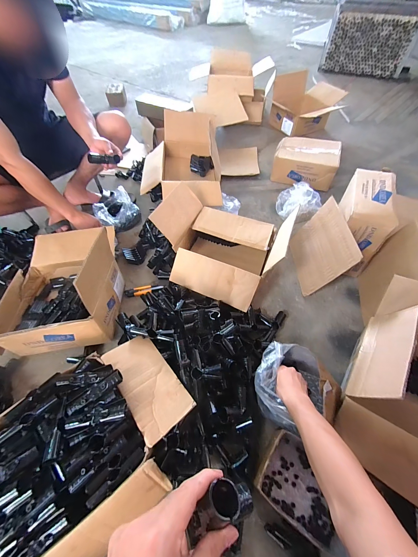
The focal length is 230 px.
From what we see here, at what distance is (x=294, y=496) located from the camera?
1.829ft

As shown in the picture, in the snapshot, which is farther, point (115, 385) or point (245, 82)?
point (245, 82)

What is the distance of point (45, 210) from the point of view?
1118 mm

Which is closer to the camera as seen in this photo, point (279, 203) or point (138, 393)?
point (138, 393)

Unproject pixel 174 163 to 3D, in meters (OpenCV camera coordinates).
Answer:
(-0.191, -0.633, 1.251)

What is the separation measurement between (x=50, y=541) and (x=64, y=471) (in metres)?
0.109

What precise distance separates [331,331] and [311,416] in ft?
1.417

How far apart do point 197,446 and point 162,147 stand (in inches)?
50.60

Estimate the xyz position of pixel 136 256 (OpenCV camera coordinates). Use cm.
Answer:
(-31.0, -9.4, 97.5)

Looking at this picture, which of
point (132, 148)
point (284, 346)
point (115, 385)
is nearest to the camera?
point (115, 385)

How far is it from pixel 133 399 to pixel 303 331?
0.584m

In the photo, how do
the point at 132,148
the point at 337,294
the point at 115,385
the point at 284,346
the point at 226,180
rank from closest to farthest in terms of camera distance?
the point at 115,385, the point at 284,346, the point at 337,294, the point at 226,180, the point at 132,148

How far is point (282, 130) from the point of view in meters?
1.707

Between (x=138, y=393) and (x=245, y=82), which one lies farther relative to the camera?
(x=245, y=82)

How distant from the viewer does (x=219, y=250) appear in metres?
0.994

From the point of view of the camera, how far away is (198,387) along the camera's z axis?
60.5cm

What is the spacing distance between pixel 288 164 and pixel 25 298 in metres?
1.358

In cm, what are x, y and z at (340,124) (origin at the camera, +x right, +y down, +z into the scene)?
(106.1, -124.1, 183.6)

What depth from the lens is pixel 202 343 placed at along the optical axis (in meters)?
0.679

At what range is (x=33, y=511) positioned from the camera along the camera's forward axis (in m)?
0.431

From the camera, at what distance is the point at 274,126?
1.744m

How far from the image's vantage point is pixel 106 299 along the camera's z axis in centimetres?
72.7

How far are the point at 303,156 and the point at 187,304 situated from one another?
1114 mm
